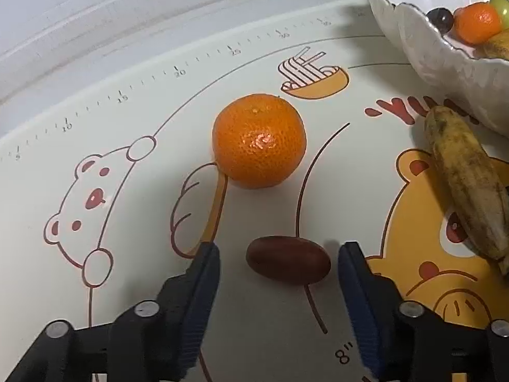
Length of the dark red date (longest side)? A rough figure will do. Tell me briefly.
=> The true length of the dark red date, not its pixel size, is 34 mm.
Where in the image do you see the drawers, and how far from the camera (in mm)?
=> I can't tell, because I don't see any drawers.
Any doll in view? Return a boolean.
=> false
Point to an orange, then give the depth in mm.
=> (259, 141), 138 mm
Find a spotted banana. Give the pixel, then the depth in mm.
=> (473, 182), 127 mm
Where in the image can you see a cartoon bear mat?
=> (76, 283)
